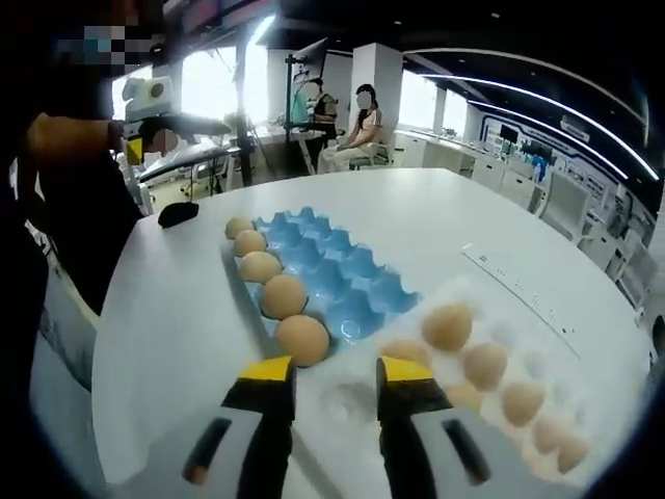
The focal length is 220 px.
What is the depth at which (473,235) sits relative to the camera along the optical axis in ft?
1.22

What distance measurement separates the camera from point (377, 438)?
9.9 centimetres

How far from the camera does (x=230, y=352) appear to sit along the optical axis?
0.561ft

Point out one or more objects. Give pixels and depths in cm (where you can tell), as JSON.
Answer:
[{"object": "blue egg tray", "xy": [338, 272], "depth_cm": 22.2}, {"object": "white desk", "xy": [488, 224], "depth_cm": 42.4}, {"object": "white tray", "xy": [540, 353]}]

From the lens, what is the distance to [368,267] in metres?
0.24

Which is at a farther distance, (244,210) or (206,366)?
(244,210)

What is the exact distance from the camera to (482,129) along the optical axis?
4900 millimetres

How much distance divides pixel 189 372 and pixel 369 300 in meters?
0.18

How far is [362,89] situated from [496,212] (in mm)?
1947

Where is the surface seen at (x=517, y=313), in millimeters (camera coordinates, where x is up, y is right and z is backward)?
(-79, 248, -211)

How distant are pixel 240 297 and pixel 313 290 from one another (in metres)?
0.09

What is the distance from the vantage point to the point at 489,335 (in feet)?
0.51

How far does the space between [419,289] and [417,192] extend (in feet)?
1.21

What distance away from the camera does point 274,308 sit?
0.554 ft

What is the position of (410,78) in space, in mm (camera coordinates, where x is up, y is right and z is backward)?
(4338, 1867, -3816)

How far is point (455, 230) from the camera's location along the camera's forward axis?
38.1cm

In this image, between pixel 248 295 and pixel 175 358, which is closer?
pixel 175 358

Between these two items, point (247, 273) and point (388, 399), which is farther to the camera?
point (247, 273)
